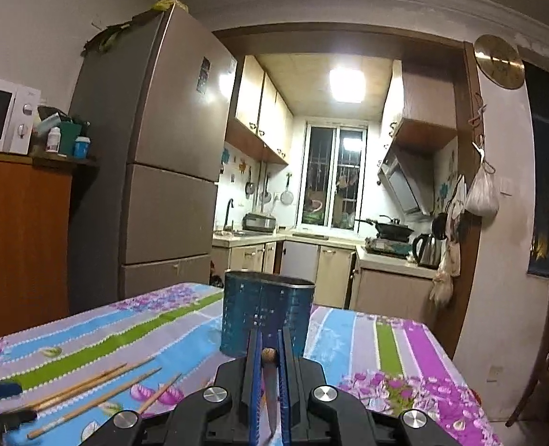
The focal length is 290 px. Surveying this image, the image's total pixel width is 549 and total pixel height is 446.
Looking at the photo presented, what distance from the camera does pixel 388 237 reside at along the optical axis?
84.90 inches

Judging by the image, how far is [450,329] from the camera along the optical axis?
1252mm

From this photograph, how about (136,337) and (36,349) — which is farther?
(136,337)

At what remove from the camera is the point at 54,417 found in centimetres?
20.0

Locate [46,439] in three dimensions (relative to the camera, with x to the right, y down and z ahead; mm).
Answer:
(-231, 206, 162)

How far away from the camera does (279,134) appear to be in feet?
10.105

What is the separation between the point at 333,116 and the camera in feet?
11.361

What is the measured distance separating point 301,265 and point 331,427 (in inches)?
121.63

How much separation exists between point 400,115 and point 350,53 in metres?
0.501

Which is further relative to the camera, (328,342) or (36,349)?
(328,342)

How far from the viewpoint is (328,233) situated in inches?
139.32

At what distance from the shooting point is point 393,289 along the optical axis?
1.536 metres

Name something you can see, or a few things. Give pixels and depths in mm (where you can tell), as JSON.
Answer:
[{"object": "blue utensil holder", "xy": [267, 314], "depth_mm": 436}, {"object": "thin pointed utensil", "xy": [269, 404]}]

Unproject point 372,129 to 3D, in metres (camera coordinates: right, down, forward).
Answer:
(1.222, -1.198, 3.425)

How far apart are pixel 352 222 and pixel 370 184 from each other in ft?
1.743

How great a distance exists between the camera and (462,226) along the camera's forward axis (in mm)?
1268

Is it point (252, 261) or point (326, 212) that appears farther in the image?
point (326, 212)

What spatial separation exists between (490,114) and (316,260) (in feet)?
7.441
